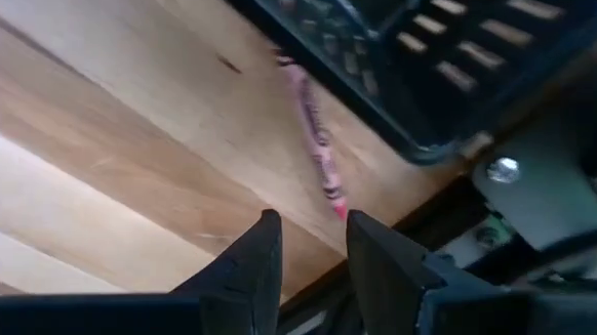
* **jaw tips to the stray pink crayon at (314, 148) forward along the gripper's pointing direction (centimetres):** 3.6
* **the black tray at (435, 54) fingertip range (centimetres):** 6.1
